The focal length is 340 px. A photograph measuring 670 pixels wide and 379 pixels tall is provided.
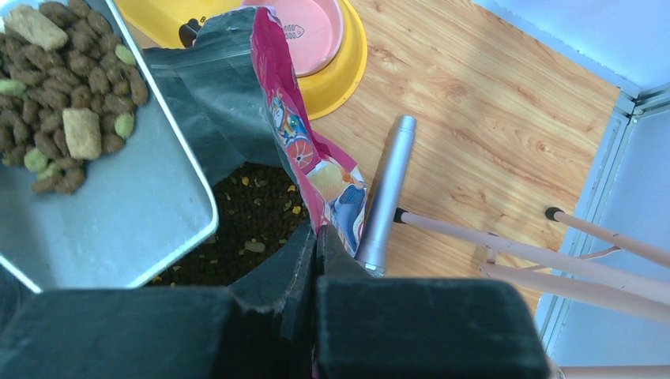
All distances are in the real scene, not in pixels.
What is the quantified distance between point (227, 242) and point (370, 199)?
19.6 centimetres

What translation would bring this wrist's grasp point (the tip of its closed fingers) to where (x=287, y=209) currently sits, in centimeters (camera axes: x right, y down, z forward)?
(-3.8, 0.5, 19.8)

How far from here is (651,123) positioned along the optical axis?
1.772 ft

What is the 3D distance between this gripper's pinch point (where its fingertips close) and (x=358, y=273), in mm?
62

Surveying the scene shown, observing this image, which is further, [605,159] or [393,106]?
[605,159]

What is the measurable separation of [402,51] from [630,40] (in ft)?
1.117

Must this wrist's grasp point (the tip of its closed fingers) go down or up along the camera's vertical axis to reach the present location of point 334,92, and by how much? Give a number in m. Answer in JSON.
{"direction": "up", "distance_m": 0.143}

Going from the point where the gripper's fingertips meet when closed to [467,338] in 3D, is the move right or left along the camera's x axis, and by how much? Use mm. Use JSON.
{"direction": "right", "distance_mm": 18}

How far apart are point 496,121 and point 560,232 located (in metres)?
0.186

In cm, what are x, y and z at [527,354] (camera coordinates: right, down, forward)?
(1.7, 1.5, 3.0)

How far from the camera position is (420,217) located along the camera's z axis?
1.338ft

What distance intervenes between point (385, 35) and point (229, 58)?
0.373 meters

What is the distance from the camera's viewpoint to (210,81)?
177mm

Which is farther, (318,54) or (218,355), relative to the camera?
(318,54)

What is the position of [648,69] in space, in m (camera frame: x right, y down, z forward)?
(0.494, -0.183, 0.524)

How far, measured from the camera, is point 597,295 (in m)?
0.274

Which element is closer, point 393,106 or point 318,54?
point 318,54

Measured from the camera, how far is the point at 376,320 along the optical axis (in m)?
0.032

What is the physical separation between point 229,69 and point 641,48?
62.5 centimetres

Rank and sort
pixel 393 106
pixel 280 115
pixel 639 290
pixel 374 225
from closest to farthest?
pixel 280 115 → pixel 639 290 → pixel 374 225 → pixel 393 106

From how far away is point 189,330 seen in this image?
0.104ft

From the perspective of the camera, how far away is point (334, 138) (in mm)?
456

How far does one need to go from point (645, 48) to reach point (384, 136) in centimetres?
41.7

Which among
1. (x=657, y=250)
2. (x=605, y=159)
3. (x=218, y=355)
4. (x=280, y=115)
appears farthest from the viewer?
(x=605, y=159)

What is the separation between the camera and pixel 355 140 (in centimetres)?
46.0

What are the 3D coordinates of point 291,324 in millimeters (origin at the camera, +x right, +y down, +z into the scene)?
(-8, 27, 67)

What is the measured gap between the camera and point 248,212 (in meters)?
0.341
